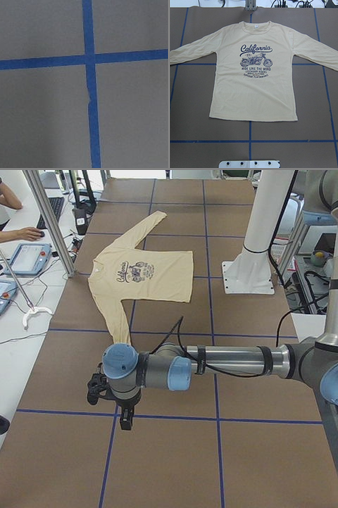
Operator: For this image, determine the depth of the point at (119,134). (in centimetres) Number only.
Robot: 32.9
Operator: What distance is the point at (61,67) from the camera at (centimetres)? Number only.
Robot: 33.6
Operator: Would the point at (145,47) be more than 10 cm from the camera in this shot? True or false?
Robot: True
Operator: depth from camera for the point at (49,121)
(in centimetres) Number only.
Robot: 33.4
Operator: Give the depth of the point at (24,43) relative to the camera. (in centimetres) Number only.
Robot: 33.9
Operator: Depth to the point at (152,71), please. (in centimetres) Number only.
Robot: 33.1
